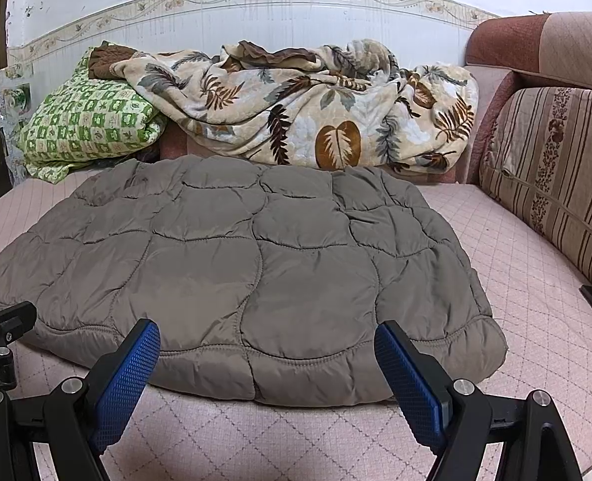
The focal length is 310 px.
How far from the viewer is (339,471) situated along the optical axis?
0.570ft

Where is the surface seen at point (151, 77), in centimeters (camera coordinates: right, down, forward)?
(-35.1, -40.8, 62.0)

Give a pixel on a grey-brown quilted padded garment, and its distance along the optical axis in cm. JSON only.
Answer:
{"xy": [243, 273], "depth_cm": 22.9}

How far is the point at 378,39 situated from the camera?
0.834m

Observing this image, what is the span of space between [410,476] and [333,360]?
4.62 inches

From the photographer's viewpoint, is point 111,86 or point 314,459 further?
point 111,86

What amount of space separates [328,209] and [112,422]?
0.272m

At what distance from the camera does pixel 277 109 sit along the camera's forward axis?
68.6 cm

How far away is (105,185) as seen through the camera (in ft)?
1.174

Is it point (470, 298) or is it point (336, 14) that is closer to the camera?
point (470, 298)

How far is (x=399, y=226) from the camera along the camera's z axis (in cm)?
30.8

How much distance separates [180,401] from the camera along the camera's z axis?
21.4 centimetres

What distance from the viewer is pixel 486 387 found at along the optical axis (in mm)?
225

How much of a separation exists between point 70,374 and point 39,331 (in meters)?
0.055

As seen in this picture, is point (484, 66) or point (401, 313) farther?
point (484, 66)

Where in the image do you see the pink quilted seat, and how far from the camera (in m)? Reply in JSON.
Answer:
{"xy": [252, 447], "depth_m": 0.187}

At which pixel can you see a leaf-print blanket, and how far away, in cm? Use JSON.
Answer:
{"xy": [312, 109], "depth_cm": 68.9}

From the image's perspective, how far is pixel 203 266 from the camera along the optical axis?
22.6 cm

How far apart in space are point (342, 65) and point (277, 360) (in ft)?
2.699

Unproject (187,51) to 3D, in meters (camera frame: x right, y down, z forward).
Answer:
(-0.320, -0.581, 0.764)

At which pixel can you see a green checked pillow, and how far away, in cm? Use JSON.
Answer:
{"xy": [88, 119], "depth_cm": 60.1}
